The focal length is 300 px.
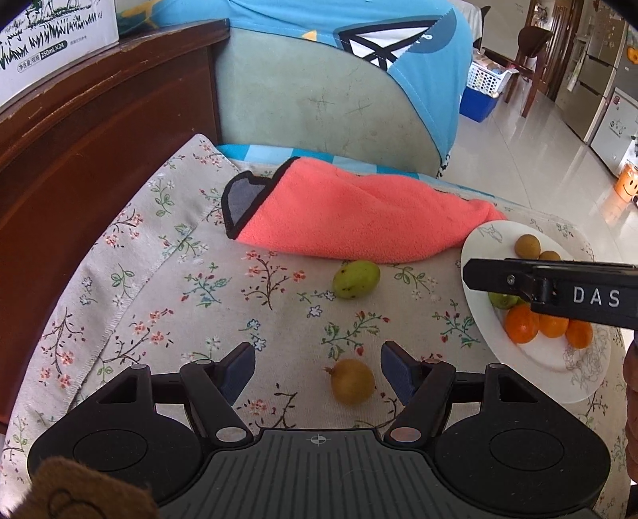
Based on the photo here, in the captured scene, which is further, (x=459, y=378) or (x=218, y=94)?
(x=218, y=94)

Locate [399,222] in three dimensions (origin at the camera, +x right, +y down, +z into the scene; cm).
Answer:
(6.9, -4.8, 25.4)

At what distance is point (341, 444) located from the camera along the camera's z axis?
58 millimetres

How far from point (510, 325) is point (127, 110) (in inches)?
14.71

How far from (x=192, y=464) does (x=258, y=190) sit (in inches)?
9.43

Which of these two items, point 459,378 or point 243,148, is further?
point 243,148

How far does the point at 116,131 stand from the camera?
0.194 m

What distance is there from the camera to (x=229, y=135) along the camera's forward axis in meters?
0.391

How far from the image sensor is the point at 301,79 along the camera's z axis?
305mm

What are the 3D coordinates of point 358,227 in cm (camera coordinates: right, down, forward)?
(3.2, -4.1, 24.7)

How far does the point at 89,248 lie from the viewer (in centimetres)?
20.4

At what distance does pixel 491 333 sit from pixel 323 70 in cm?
32.5

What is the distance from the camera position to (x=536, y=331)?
0.635ft

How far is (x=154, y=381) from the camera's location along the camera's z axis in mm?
84

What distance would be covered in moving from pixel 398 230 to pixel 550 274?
164 millimetres

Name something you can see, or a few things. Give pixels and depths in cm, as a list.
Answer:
- lone green mango [356,279]: 21.6 cm
- pink towel [358,216]: 25.2 cm
- yellow-brown fruit [352,381]: 16.8 cm
- floral cloth [167,288]: 22.4 cm

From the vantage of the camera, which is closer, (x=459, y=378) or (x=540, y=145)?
(x=459, y=378)

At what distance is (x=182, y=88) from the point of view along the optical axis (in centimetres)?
25.8
